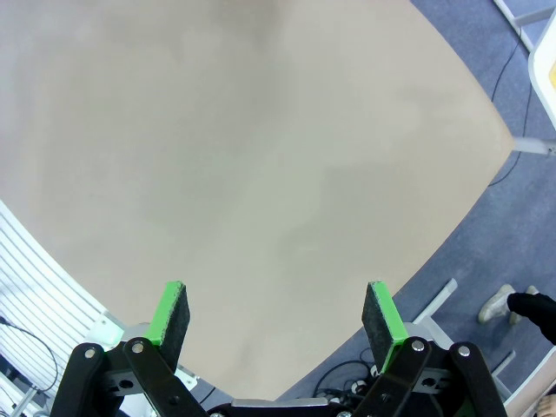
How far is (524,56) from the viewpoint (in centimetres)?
118.8

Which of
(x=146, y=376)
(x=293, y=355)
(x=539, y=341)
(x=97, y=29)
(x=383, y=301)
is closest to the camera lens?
(x=146, y=376)

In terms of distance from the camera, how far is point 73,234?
1.209 ft

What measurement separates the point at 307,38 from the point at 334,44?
3.5cm

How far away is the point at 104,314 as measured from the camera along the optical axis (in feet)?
1.727

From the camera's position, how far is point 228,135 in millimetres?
360

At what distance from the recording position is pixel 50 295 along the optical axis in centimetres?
52.1

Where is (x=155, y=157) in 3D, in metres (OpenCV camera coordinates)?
(-0.150, -0.069, 0.358)

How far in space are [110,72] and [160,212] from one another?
19.1 cm

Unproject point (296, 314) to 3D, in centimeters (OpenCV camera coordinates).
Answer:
(2.4, 13.8, 41.9)

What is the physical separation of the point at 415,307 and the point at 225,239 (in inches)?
54.53

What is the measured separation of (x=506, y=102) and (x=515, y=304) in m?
1.072

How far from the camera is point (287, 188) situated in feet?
1.247

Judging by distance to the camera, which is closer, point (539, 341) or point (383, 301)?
point (383, 301)

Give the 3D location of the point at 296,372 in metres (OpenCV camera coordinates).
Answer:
(0.027, 0.241, 0.442)

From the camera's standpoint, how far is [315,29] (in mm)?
340

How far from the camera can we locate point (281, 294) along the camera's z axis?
410mm

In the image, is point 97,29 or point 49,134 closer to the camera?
point 97,29

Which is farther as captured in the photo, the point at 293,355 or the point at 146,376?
the point at 293,355

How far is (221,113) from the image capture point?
35.4 centimetres

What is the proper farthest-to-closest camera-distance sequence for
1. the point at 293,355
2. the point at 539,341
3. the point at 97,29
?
the point at 539,341, the point at 293,355, the point at 97,29

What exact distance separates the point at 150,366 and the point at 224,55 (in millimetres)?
349

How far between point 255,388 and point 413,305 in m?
1.246
